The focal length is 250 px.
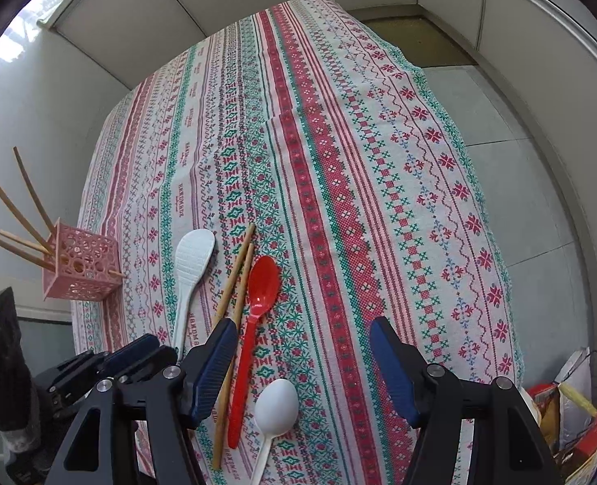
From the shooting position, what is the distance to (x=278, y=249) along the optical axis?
0.681 ft

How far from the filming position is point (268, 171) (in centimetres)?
22.7

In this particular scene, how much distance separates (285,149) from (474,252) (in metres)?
0.188

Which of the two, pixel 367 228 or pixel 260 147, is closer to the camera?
pixel 367 228

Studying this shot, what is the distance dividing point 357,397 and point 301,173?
192 mm

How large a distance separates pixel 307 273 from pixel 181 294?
127 millimetres

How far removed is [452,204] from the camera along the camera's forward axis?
6.66 inches

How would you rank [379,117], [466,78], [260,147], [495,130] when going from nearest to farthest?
[379,117] < [260,147] < [495,130] < [466,78]

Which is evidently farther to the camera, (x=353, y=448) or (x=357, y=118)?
(x=357, y=118)

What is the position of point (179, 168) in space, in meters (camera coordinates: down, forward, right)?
(-0.093, 0.278, -0.148)

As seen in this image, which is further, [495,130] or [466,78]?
[466,78]

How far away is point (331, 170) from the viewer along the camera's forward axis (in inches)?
8.27

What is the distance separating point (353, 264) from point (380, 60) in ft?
0.800

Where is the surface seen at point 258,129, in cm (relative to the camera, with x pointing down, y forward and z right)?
(-11.7, 24.0, -4.1)

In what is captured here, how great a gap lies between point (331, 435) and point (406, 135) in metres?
0.263

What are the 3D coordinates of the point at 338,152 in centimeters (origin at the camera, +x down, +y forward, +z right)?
(-8.0, 21.0, 3.5)

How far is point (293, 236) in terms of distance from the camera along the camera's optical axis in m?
0.207

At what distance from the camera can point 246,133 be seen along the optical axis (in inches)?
9.58

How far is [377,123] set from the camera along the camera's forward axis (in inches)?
8.10

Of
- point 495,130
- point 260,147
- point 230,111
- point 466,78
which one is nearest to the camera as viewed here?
point 260,147

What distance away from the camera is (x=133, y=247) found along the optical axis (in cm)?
27.1

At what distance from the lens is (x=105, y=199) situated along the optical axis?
13.13 inches

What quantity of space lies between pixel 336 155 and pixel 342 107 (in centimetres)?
5.9
